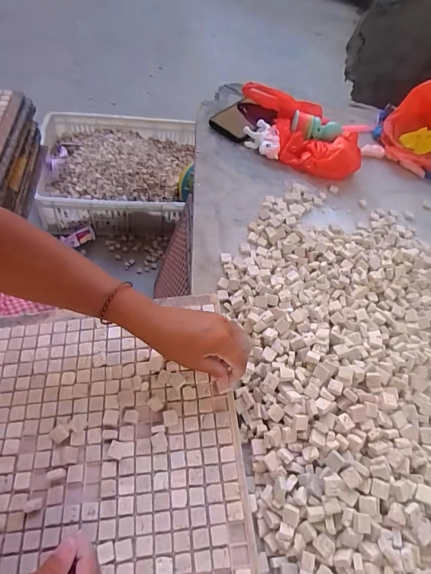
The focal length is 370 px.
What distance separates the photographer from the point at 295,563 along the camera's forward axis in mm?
337

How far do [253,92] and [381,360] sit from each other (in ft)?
2.014

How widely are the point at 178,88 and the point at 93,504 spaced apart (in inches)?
65.06

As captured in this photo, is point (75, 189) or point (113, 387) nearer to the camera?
point (113, 387)

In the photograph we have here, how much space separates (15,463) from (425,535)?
0.404 m

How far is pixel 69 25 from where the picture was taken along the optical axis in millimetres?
1539

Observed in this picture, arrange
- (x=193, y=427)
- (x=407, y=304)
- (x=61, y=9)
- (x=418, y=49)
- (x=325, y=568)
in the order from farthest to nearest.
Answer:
1. (x=61, y=9)
2. (x=418, y=49)
3. (x=407, y=304)
4. (x=193, y=427)
5. (x=325, y=568)

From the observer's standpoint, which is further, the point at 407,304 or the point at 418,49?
the point at 418,49

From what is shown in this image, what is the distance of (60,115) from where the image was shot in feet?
3.870

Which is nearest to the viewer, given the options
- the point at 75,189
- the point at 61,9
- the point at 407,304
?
the point at 407,304

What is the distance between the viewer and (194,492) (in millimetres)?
363

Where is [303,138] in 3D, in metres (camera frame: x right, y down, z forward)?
(0.175, -0.294, 0.726)

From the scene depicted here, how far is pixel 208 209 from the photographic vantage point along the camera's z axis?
61.9cm

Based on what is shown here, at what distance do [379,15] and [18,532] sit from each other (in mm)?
1670

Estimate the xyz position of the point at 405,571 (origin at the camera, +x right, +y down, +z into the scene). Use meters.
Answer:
(0.168, 0.251, 0.323)

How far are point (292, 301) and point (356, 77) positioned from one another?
1550mm

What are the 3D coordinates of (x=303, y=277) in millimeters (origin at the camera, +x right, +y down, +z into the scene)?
(133, -14, 550)

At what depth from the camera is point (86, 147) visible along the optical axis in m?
1.202

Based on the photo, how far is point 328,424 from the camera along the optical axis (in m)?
0.392

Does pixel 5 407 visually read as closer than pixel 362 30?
Yes

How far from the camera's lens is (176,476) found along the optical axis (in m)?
0.370

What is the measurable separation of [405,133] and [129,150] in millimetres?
786

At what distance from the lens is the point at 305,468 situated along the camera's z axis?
0.375m
